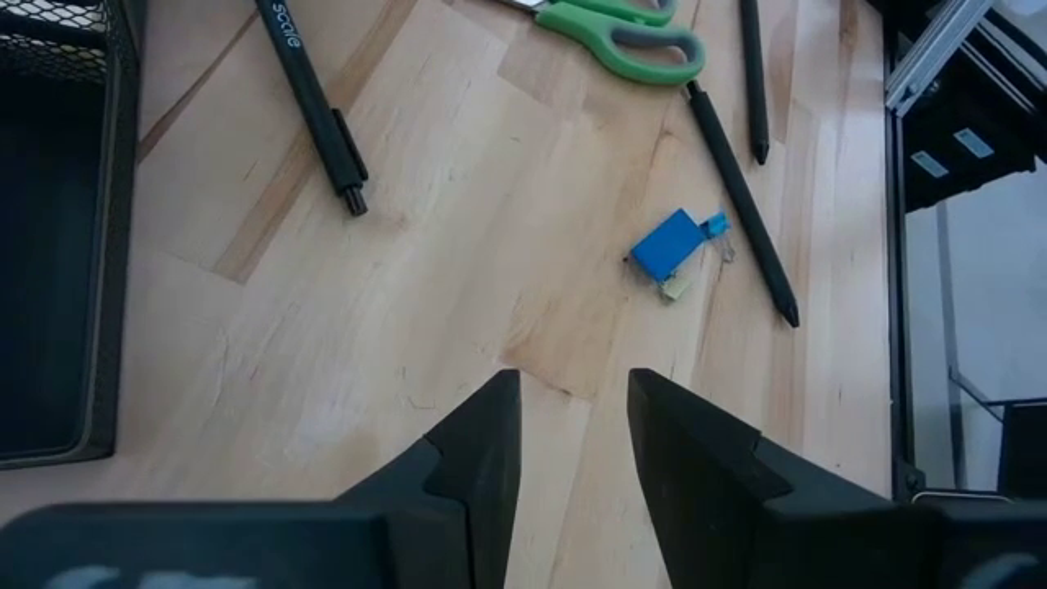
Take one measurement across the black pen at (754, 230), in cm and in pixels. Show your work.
Physical span ≈ 14.5 cm
Endpoints: (692, 83), (796, 327)
Apparent span = sqrt((796 - 692)^2 + (327 - 83)^2) = 265 px
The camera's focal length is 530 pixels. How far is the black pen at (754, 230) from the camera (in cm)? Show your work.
Depth = focal length * physical span / apparent span = 530 * 14.5 / 265 = 29.0 cm
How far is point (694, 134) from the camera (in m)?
0.29
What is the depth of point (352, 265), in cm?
18.4
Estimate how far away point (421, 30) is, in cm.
22.7
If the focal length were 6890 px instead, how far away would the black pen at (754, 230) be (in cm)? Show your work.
Depth = focal length * physical span / apparent span = 6890 * 14.5 / 265 = 377.0 cm
